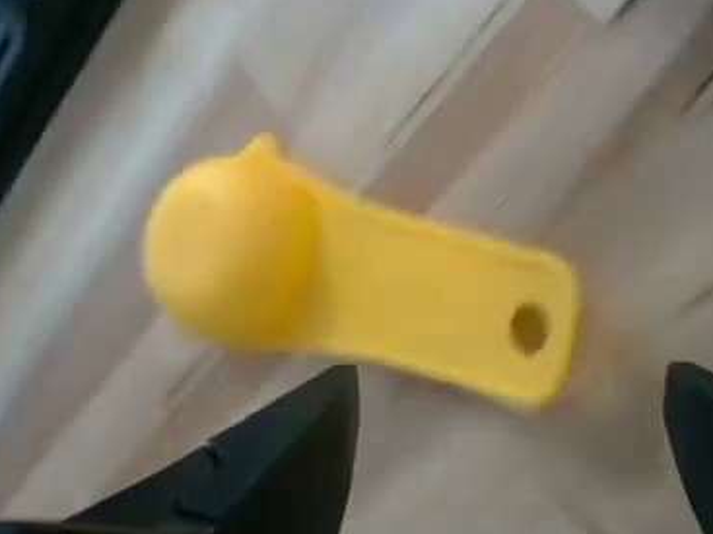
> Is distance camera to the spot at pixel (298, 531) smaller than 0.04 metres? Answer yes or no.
no
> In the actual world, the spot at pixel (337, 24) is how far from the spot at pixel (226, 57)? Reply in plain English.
The direct distance between the spot at pixel (337, 24) and the spot at pixel (226, 57) works out to 43 millimetres.
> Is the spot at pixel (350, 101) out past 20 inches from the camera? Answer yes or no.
no
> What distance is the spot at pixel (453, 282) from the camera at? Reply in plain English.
The spot at pixel (453, 282) appears at a camera distance of 139 millimetres.
